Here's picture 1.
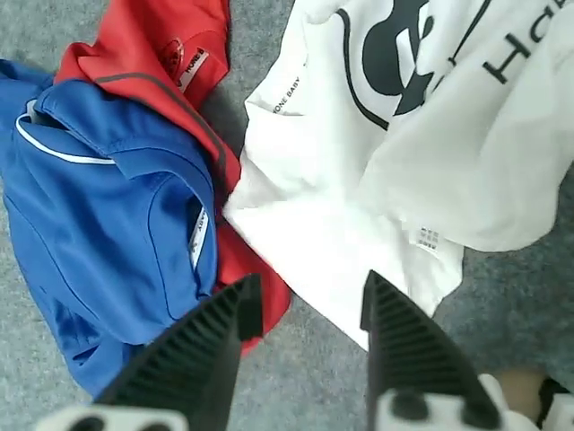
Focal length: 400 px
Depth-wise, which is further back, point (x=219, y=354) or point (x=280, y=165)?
Point (x=280, y=165)

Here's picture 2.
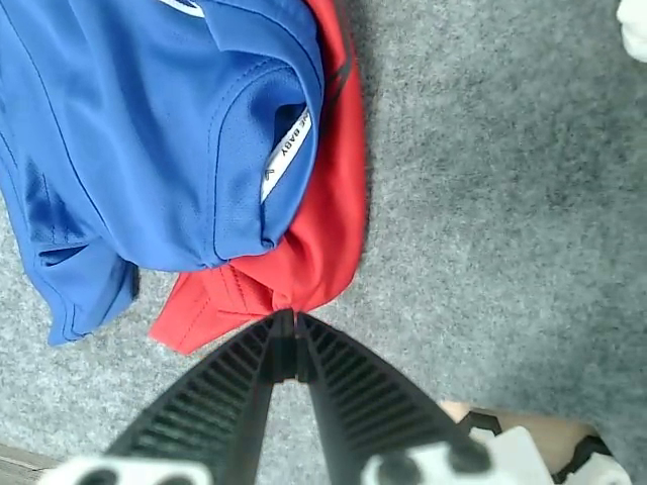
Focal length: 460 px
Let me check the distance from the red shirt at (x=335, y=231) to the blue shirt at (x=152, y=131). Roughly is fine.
9 cm

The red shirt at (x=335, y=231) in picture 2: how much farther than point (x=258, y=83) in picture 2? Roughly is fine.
3 cm

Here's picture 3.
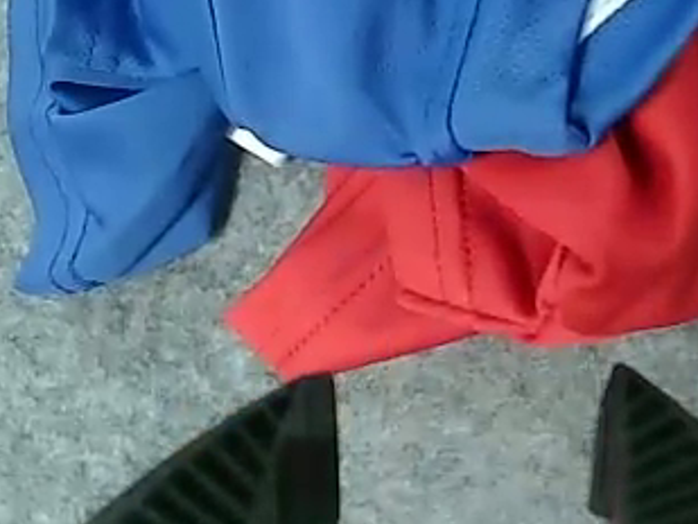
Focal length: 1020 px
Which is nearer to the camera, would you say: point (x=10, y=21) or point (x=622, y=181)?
Point (x=622, y=181)

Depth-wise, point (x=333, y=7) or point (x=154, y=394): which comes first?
Point (x=333, y=7)

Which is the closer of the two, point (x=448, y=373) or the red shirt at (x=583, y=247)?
The red shirt at (x=583, y=247)

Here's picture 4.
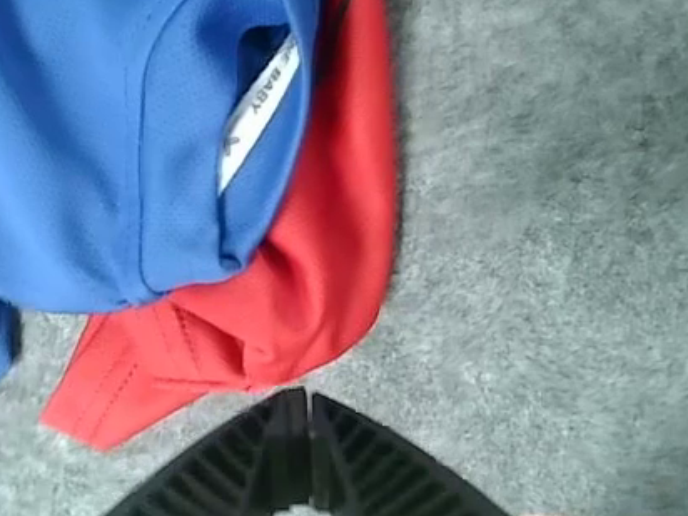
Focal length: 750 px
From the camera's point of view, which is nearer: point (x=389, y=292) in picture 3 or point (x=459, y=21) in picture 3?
Point (x=459, y=21) in picture 3

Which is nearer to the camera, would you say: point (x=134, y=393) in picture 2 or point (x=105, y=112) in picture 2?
Point (x=105, y=112) in picture 2

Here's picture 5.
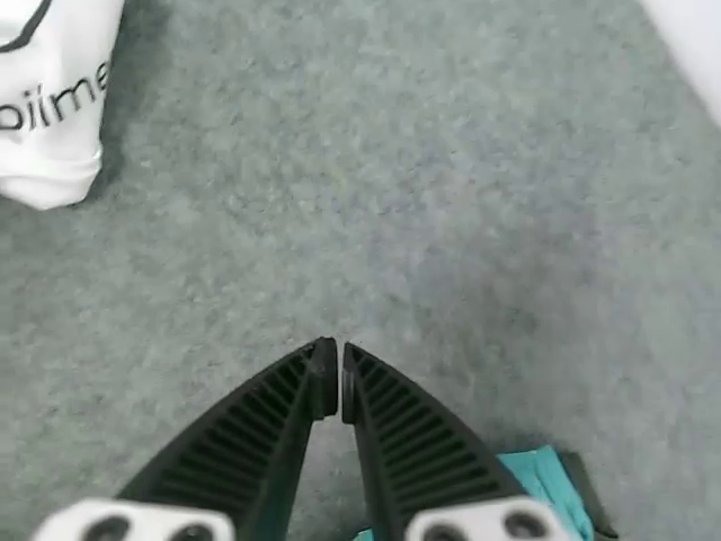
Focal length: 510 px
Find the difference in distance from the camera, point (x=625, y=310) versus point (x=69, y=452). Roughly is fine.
9 cm

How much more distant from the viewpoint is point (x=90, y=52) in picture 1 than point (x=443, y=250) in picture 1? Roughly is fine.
6 cm

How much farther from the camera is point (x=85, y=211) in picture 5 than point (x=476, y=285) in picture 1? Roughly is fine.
4 cm

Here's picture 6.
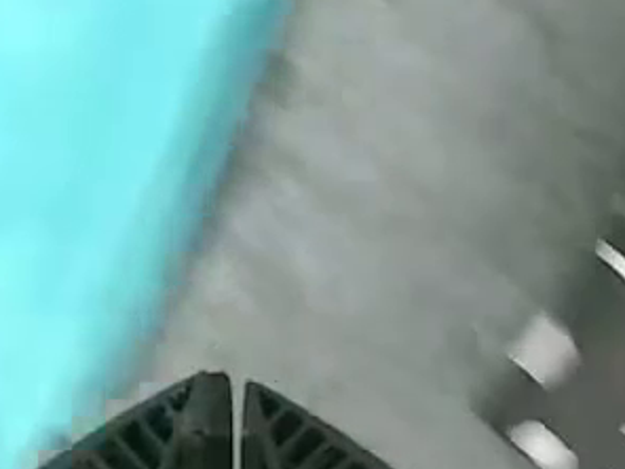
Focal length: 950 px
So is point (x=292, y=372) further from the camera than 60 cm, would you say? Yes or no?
No

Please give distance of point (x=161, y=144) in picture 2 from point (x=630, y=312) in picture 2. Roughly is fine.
22 cm

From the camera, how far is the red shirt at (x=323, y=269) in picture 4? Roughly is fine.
19 cm

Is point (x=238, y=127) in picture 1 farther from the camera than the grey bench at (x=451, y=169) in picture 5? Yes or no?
No

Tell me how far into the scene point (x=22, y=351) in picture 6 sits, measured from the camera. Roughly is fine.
23 cm

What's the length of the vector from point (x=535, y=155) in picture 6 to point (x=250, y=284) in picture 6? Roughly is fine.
8 cm

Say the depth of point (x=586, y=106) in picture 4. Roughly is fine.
21 cm

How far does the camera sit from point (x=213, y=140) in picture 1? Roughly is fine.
23 cm

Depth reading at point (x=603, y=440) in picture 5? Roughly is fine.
35 cm

